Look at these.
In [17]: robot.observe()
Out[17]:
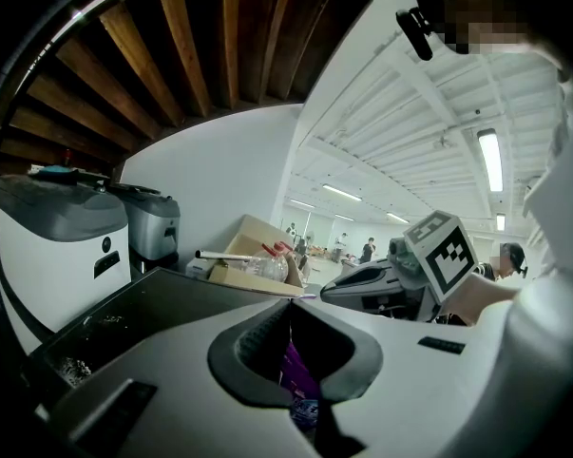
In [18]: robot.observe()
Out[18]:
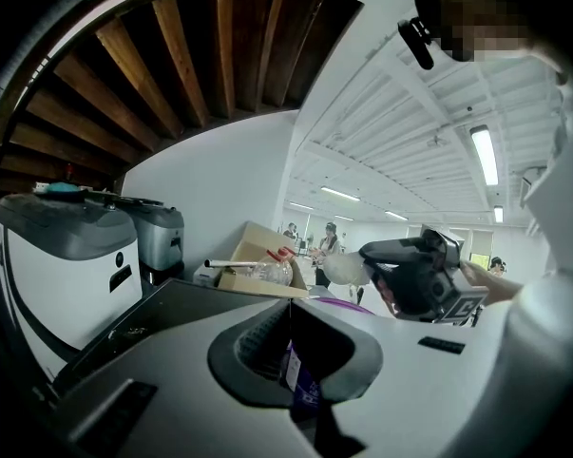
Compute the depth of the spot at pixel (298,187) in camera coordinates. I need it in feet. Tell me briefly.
Depth: 14.6 feet.

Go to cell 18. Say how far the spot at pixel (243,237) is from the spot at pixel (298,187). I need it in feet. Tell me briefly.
Estimated: 11.6 feet.

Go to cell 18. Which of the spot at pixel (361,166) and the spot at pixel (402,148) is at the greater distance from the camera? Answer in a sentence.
The spot at pixel (361,166) is further away.

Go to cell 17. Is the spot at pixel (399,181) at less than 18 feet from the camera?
Yes.

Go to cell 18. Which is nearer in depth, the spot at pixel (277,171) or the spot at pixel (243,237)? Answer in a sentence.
I'd say the spot at pixel (243,237).

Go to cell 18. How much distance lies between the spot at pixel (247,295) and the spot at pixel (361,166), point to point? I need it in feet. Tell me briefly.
Roughly 9.4 feet in a straight line.

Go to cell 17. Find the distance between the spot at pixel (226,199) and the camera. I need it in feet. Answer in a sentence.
That's 4.4 feet.

